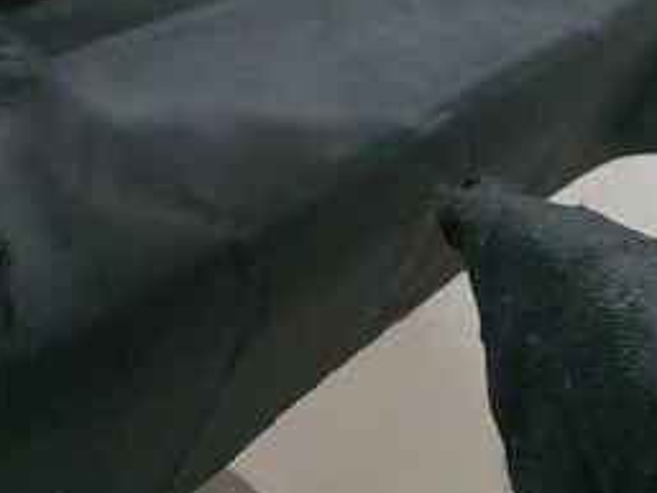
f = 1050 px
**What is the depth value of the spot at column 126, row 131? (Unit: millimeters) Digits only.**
247

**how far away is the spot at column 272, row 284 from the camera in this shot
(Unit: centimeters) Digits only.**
26.1

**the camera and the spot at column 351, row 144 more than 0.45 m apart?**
No

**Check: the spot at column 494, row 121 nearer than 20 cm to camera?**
No

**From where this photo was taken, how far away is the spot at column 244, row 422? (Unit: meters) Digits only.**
0.290

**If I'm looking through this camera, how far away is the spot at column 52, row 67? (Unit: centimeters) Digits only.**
25.2

